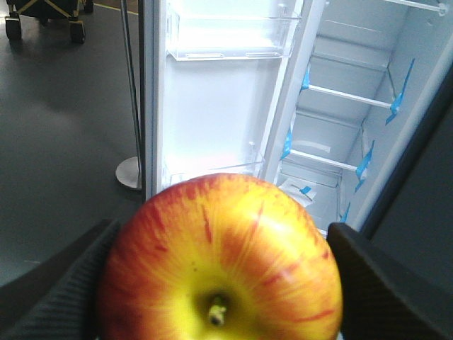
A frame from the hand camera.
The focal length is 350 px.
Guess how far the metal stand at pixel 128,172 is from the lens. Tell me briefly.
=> From the lens, the metal stand at pixel 128,172 is about 77.7 inches away.
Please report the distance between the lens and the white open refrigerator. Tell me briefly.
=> The camera sees the white open refrigerator at a depth of 58.7 inches.
